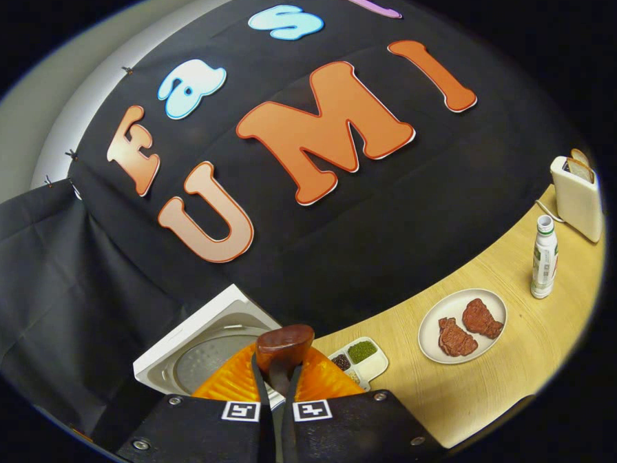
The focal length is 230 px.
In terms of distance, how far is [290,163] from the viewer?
1.723ft

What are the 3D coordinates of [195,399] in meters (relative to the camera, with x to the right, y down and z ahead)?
(-0.041, 0.076, 0.054)

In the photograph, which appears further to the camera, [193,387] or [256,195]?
[256,195]

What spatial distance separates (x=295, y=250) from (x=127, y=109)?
0.83 m

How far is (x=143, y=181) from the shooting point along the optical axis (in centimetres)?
57.2

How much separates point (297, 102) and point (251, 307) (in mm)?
515

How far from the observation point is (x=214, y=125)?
494 millimetres

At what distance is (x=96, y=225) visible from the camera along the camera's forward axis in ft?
2.05

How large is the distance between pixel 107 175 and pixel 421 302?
1.18 meters

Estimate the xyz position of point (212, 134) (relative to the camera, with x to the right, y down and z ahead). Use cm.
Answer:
(-24.7, -30.6, 50.4)

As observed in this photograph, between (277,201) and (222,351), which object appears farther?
(277,201)

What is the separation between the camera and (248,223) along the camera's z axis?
60.1 centimetres

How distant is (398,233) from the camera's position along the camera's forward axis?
57.4cm

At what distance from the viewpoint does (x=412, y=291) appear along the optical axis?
644mm

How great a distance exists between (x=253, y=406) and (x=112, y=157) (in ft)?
3.09

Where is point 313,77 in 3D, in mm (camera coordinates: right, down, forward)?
(34, -435, 424)

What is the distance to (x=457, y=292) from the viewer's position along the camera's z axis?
42.1 centimetres

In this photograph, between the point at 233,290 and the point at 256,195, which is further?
the point at 256,195

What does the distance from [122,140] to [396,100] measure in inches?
34.70

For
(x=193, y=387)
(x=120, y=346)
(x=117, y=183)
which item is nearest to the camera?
(x=193, y=387)

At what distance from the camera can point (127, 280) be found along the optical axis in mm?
616

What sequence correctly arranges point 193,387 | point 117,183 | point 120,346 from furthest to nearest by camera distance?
point 117,183 > point 120,346 > point 193,387

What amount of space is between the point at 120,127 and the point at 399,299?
119.9 cm
